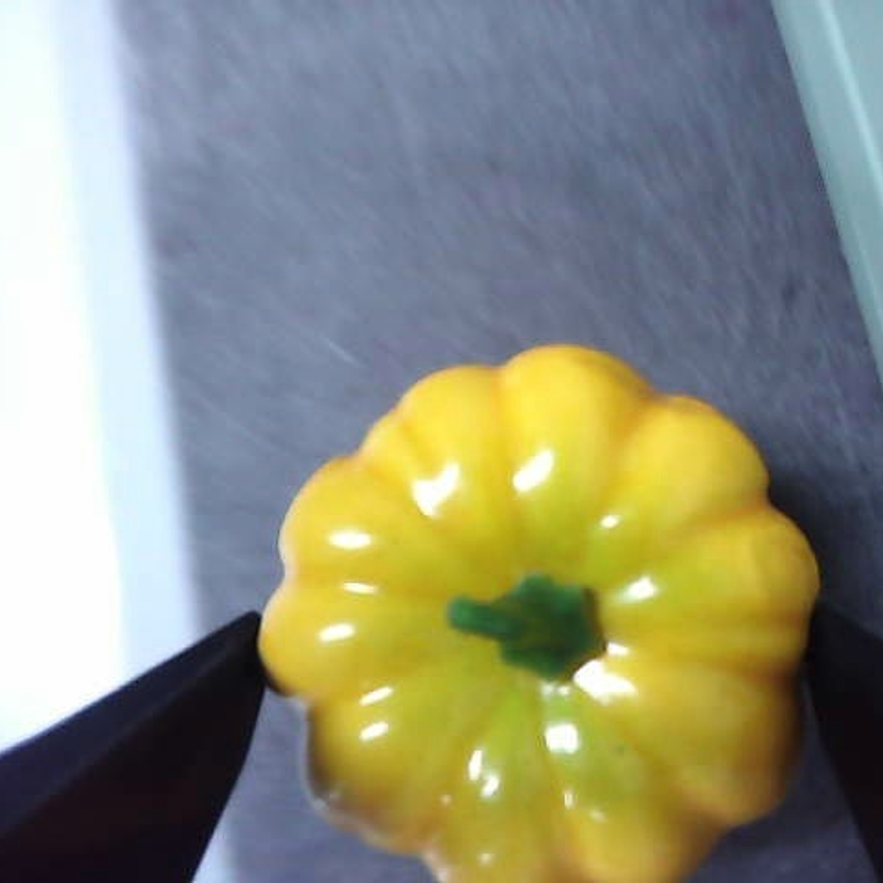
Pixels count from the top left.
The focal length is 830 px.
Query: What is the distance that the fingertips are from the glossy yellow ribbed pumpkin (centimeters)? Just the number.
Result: 2.7
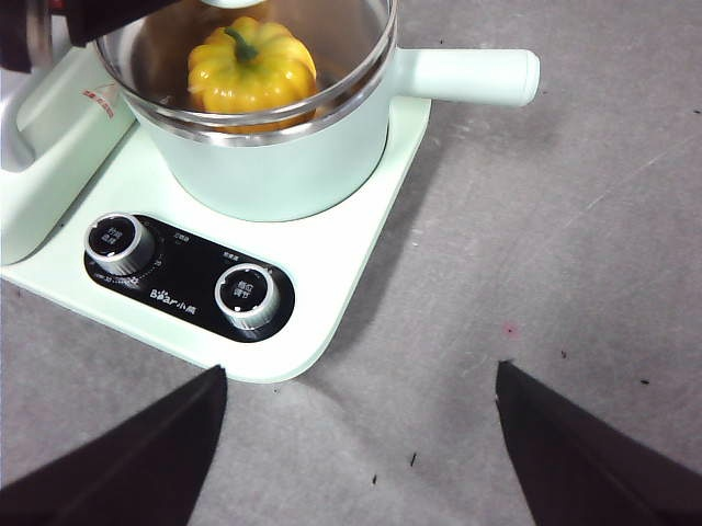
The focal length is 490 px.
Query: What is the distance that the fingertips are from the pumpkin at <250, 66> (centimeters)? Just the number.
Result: 24.2
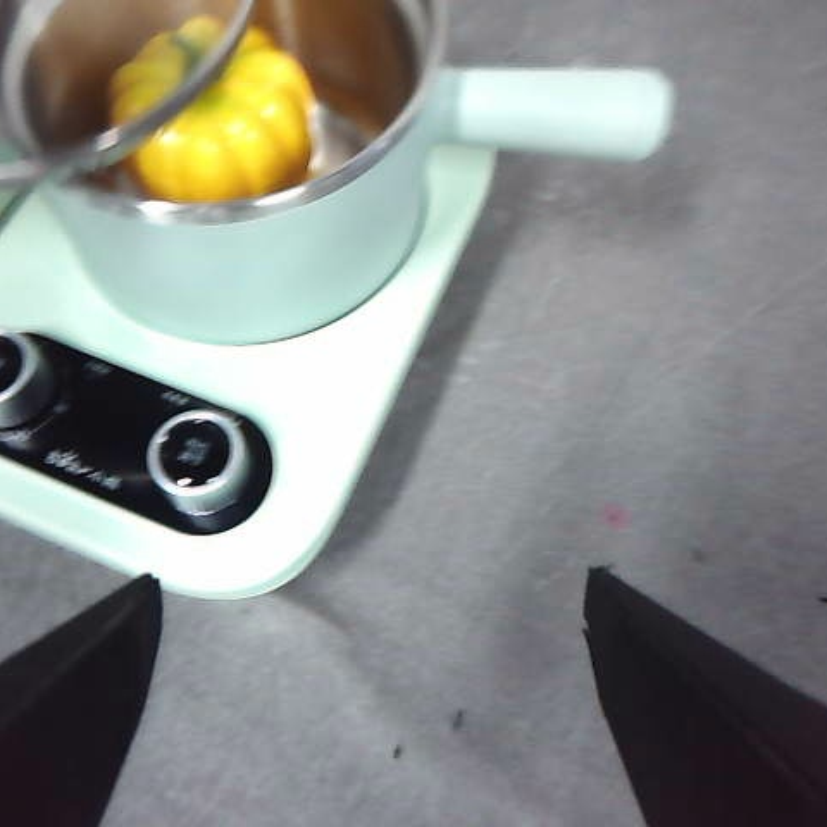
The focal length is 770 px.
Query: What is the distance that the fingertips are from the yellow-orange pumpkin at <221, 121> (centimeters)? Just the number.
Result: 23.2
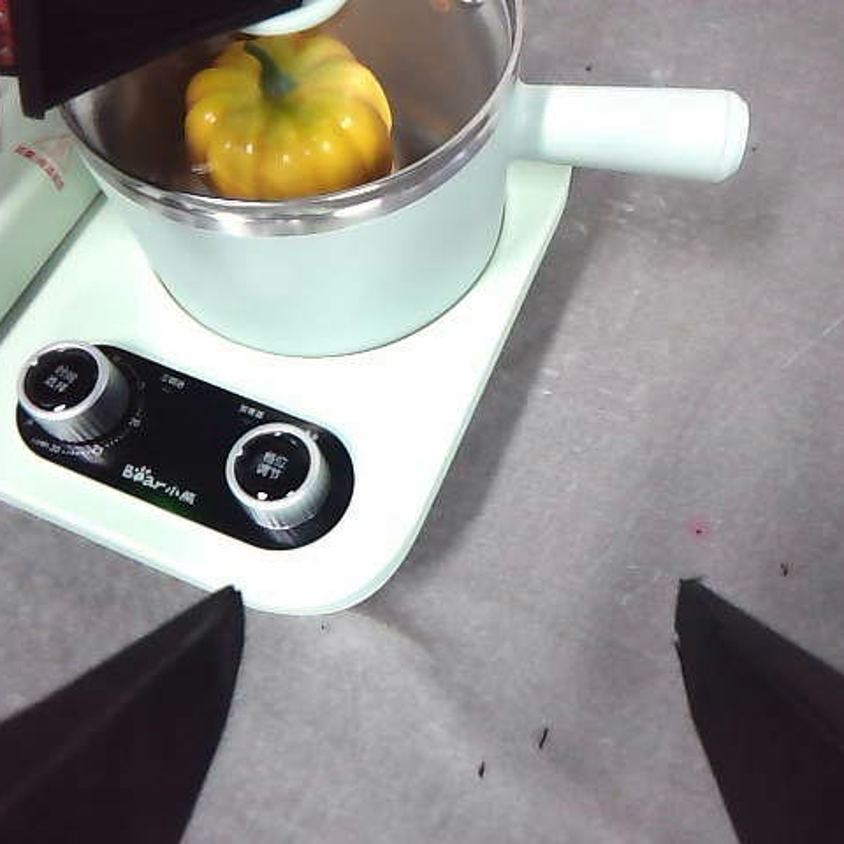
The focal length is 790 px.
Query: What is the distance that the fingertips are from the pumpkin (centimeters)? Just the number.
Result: 23.9
